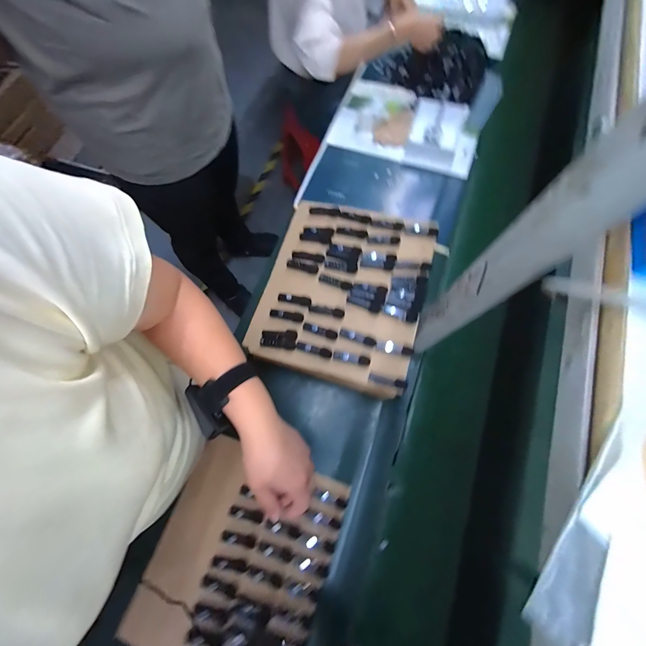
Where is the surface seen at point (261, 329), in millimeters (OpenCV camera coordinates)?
(-116, 12, 560)

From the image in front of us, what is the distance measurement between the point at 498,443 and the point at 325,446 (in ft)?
1.085

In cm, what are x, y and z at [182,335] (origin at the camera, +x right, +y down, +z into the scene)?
(-15.8, 1.4, 33.3)

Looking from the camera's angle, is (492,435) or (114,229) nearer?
(114,229)

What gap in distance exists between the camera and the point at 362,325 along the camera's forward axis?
533mm

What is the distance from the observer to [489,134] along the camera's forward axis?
38.74 inches

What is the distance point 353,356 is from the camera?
1.665 ft

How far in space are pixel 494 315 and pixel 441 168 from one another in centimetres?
41.6

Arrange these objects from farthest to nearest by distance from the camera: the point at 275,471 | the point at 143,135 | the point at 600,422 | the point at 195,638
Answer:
the point at 143,135 → the point at 195,638 → the point at 275,471 → the point at 600,422

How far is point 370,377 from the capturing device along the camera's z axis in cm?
50.2

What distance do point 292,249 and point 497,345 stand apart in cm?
49.3

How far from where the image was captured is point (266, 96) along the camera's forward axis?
173.2 centimetres

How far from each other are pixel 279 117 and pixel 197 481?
6.298ft

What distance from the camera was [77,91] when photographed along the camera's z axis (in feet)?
1.654

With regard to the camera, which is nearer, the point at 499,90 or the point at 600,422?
the point at 600,422

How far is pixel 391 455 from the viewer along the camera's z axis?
592 millimetres

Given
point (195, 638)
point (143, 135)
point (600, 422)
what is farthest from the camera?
point (143, 135)

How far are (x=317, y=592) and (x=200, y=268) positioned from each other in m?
1.013

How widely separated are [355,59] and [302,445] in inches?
36.34

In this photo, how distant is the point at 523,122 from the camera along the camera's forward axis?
91.5 cm

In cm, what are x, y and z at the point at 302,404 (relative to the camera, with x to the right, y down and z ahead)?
(-4.5, 17.4, 63.2)

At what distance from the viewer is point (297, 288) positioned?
564mm
